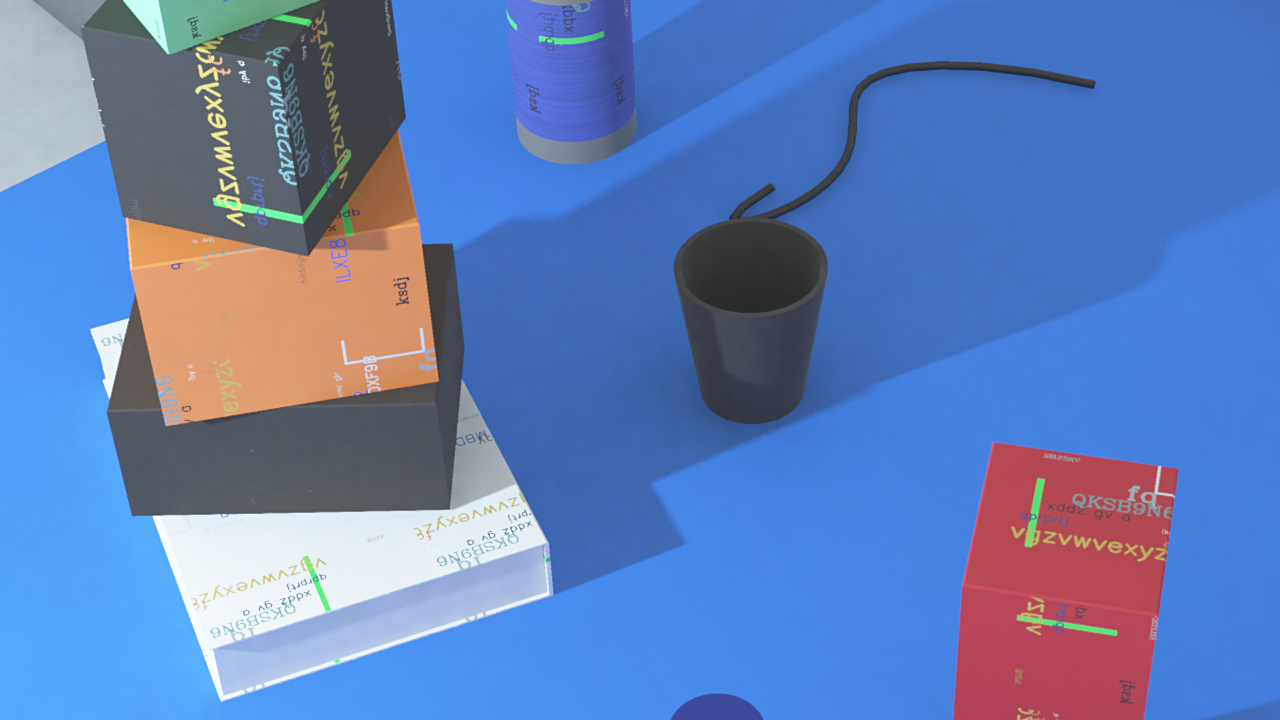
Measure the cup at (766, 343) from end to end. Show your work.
Physical span ≈ 9.6 cm
Edge pixels: (739, 218), (783, 416)
Span in pixels = √((783 − 739)² + (416 − 218)²) = 203 px
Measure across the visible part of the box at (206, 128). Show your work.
Physical span ≈ 12.7 cm
Edge pixels: (103, 128), (398, 128)
Span in pixels = 398 − 103 = 295 px
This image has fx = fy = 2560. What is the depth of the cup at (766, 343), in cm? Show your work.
Distance = focal length × physical span ÷ span in pixels = 2560 × 9.6 ÷ 203 = 121.1 cm
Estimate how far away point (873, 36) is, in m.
1.449
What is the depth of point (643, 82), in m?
1.424
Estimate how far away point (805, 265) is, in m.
1.205
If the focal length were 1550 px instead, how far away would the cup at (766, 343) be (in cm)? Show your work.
Distance = focal length × physical span ÷ span in pixels = 1550 × 9.6 ÷ 203 = 73.3 cm
